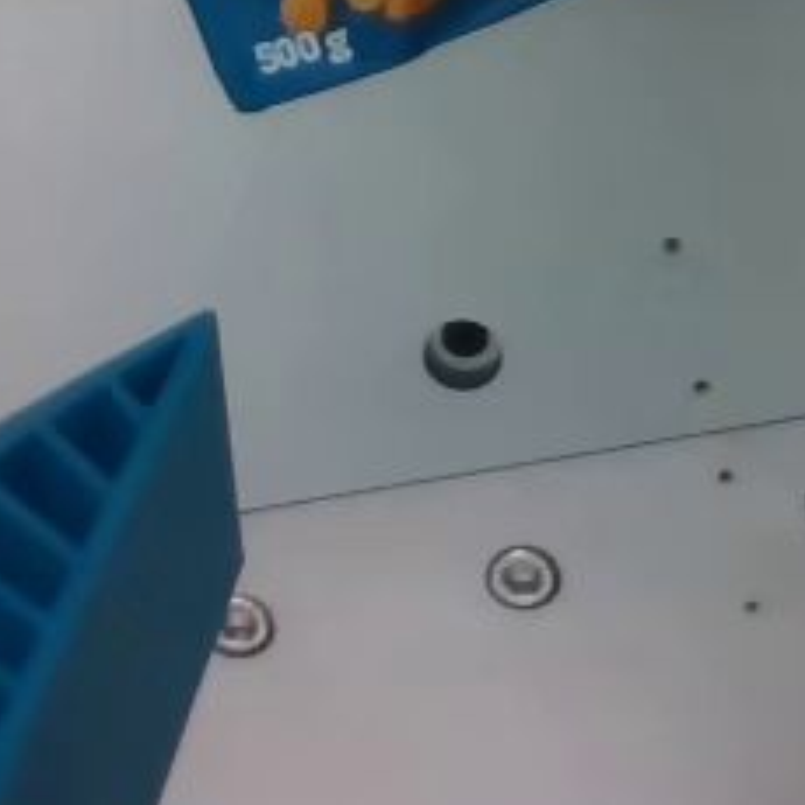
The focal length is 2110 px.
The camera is 42.9 centimetres above the tabletop.
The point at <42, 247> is 0.0 centimetres above the tabletop.
